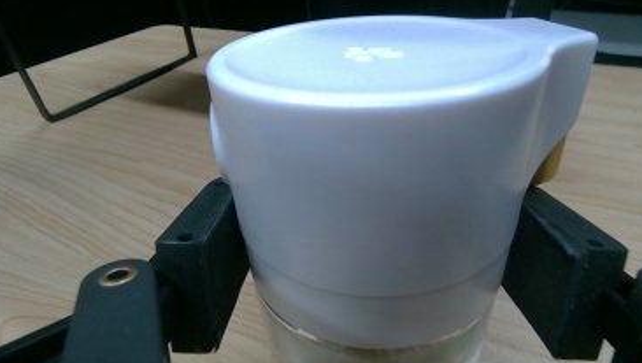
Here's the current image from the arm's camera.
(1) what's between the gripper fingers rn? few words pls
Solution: A container with a white lid
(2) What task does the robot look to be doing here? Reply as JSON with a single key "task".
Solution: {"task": "gripping a white-topped container on a table"}
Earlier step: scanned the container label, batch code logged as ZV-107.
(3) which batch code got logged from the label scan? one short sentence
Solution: The logged batch code was ZV-107.
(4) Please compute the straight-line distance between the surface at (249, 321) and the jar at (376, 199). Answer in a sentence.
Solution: I'd say 13.8 cm.
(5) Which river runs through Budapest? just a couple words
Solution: The Danube
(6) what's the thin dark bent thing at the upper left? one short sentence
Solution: It looks like a thin dark metal frame or leg resting on the wooden surface.
